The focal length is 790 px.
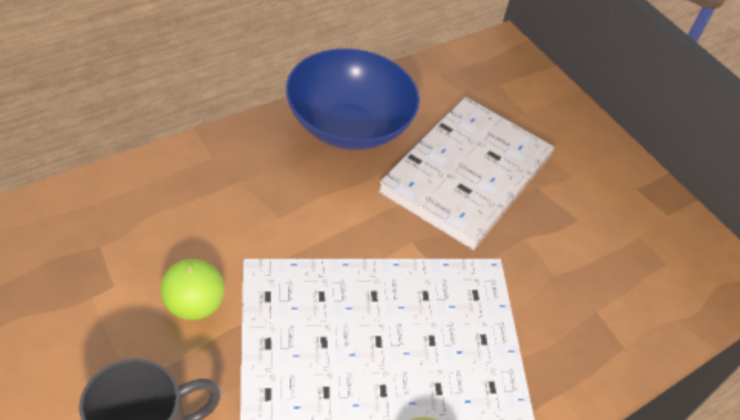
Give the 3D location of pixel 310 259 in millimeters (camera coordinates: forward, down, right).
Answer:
(897, 57, -67)

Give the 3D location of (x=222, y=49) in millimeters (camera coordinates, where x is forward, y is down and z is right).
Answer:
(2384, -464, -427)

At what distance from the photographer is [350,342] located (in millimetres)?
834

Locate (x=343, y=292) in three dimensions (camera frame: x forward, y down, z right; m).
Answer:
(0.874, 0.091, -0.029)

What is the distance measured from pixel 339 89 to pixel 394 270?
0.946 ft

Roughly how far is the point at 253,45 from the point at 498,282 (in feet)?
5.528

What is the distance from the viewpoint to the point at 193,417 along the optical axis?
733mm

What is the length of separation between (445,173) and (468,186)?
0.108 ft

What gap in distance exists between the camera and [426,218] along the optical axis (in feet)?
3.123

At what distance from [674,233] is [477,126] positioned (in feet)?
0.946

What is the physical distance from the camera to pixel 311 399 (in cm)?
78.8

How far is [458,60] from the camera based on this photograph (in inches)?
45.24

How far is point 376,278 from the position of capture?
0.891m

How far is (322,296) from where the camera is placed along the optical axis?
867mm

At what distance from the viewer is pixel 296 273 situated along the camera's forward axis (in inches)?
34.78

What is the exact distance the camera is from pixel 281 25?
97.86 inches

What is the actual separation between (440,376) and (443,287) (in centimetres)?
11.4
